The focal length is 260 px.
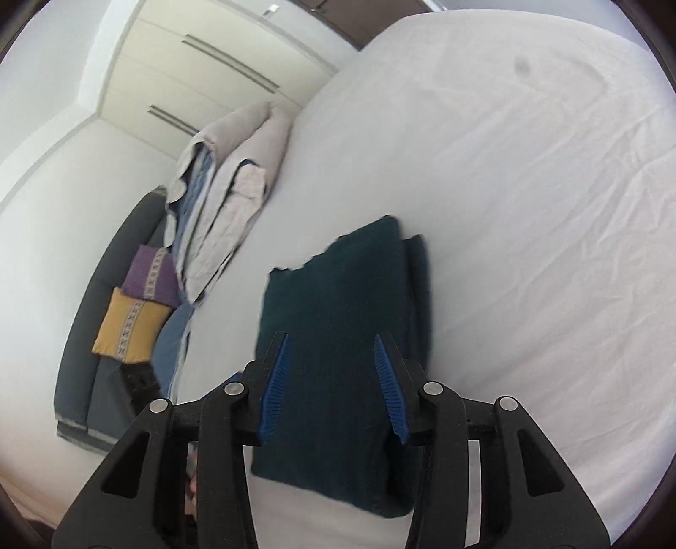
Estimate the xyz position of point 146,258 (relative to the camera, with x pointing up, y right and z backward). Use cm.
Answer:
(7.9, -116.5, -135.8)

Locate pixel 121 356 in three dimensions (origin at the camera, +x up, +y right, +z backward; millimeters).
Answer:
(-455, -1118, -1008)

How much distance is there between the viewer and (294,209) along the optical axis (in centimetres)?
55.2

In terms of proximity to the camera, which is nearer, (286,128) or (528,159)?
(528,159)

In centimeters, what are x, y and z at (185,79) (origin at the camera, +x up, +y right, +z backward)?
(171.0, -129.9, -158.9)

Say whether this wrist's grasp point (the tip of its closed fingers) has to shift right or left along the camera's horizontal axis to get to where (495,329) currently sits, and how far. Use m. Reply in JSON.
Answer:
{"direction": "right", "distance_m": 0.105}

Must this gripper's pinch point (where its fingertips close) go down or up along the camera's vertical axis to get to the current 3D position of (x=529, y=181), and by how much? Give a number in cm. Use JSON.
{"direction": "up", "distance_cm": 10.7}

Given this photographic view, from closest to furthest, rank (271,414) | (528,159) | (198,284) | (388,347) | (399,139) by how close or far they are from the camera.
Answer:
(271,414)
(388,347)
(528,159)
(399,139)
(198,284)

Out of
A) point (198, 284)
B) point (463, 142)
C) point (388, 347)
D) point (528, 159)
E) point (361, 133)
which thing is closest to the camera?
point (388, 347)

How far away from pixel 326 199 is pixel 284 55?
209.0cm

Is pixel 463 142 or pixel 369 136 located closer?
pixel 463 142

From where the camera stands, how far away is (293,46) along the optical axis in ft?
5.115

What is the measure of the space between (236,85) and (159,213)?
126.4 centimetres

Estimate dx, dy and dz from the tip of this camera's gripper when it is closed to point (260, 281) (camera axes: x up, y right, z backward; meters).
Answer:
(0.016, -0.146, -0.393)

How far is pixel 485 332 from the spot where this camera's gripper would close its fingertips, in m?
0.102

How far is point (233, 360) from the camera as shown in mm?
459

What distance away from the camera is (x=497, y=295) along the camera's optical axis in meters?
0.152

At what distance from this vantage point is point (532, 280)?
0.437 feet

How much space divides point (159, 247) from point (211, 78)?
5.005ft

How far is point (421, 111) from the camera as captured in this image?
31.7cm

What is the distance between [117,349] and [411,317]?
4.935 feet

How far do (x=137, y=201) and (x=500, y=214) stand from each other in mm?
2575

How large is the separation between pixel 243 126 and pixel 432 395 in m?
1.108

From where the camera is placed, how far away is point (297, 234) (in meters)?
0.475

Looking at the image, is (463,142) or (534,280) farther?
(463,142)

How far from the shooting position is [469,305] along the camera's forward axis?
0.546ft

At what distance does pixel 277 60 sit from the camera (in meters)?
1.642
